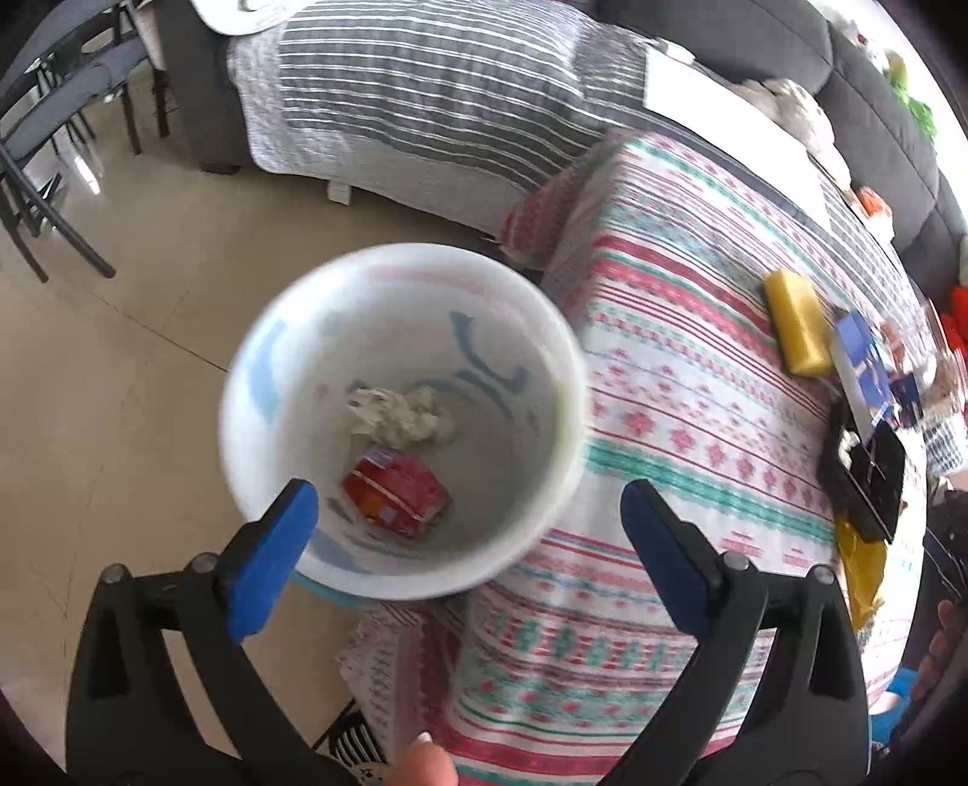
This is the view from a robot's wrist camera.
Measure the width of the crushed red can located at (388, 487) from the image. 3.0 inches
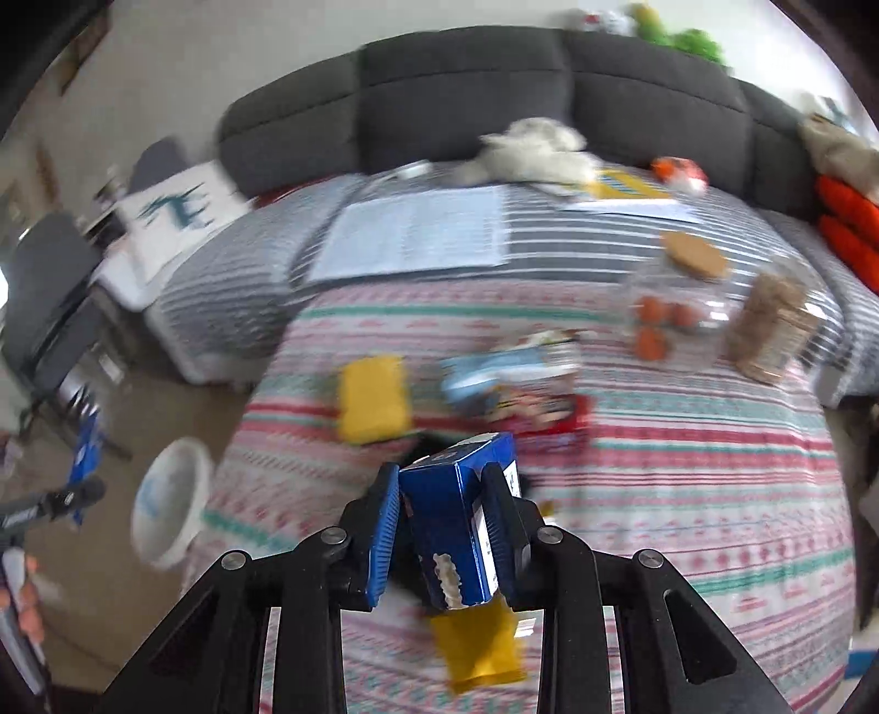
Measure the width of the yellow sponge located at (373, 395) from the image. 2.6 inches
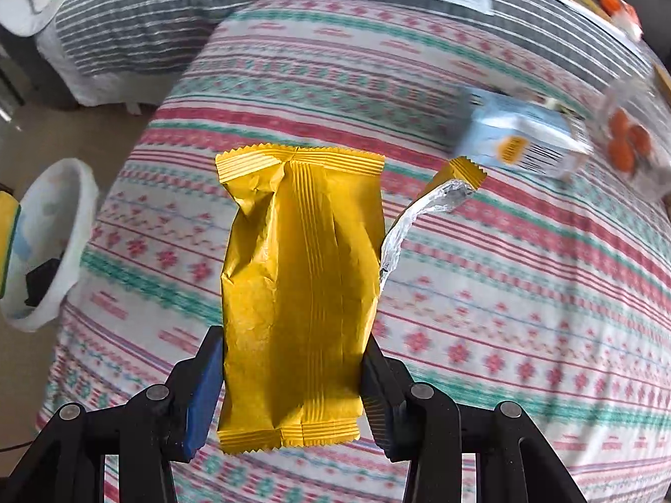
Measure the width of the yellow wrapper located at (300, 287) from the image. 2.0 inches
